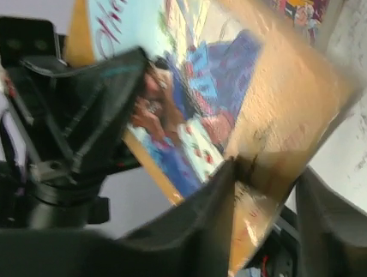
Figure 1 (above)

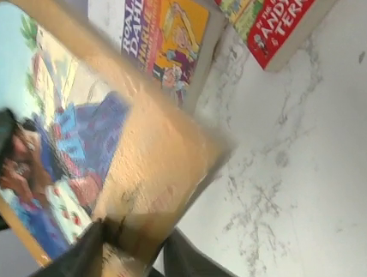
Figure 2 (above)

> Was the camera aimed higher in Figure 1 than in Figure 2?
no
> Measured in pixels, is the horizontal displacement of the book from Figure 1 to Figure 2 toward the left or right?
left
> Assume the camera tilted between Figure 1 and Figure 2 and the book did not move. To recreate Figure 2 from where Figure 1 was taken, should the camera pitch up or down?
up
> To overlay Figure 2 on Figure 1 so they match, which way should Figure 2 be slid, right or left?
right
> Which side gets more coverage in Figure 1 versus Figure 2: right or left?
left
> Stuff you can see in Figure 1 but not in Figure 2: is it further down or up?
down
